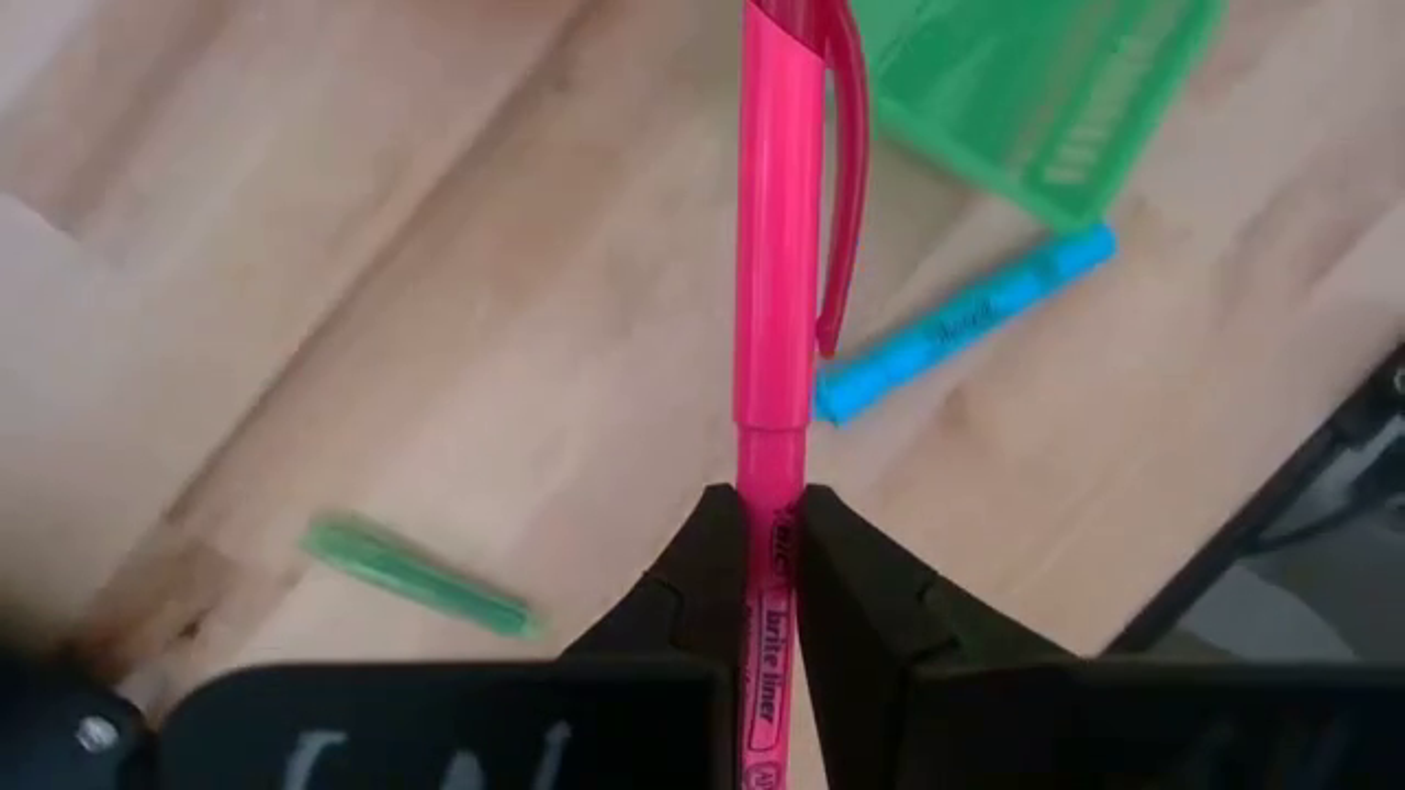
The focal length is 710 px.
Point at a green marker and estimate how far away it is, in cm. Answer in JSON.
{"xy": [413, 576], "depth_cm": 24.8}
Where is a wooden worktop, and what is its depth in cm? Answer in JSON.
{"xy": [440, 286], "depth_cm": 22.6}
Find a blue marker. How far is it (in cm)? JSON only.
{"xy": [964, 325], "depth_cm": 24.9}
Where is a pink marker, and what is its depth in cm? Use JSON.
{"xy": [773, 262], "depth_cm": 9.4}
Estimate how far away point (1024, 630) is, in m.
0.064
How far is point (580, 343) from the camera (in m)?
0.240
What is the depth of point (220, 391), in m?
0.220
